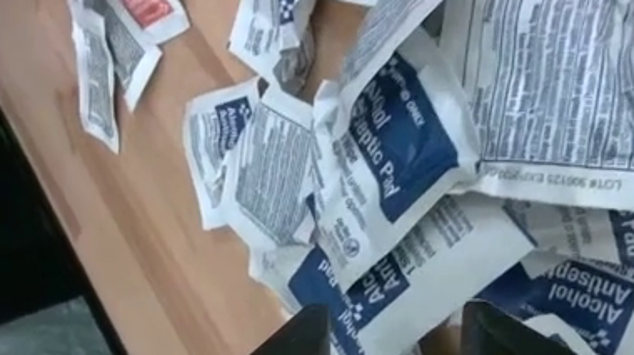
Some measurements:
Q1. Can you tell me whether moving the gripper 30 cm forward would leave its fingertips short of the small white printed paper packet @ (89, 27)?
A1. No

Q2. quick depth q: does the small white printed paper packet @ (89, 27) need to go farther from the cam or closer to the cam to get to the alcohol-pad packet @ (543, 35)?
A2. closer

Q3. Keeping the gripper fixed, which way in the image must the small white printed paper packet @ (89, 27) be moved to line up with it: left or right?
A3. right

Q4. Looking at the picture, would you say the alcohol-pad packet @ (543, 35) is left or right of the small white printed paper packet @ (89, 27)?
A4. right

